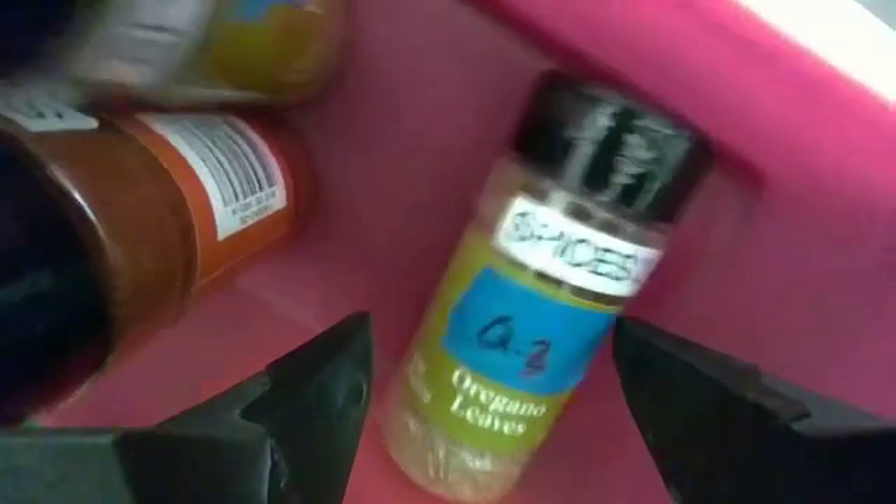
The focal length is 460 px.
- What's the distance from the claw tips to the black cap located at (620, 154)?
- 4.8 centimeters.
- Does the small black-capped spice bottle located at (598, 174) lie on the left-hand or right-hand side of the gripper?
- Right.
